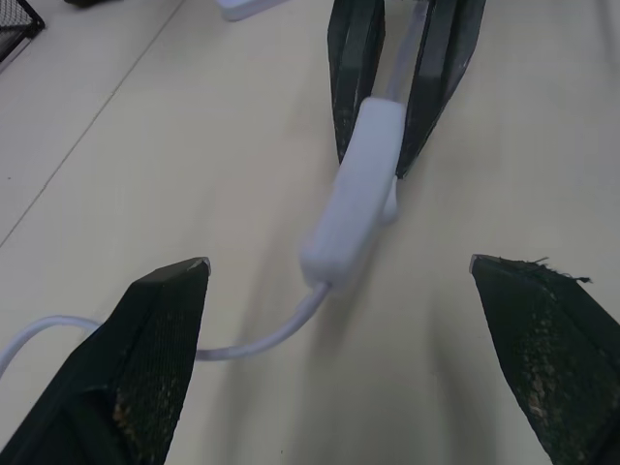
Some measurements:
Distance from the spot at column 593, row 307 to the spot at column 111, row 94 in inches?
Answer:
About 13in.
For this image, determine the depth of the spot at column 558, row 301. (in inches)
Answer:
About 3in.
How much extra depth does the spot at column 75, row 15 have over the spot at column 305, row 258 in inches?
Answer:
About 12in.
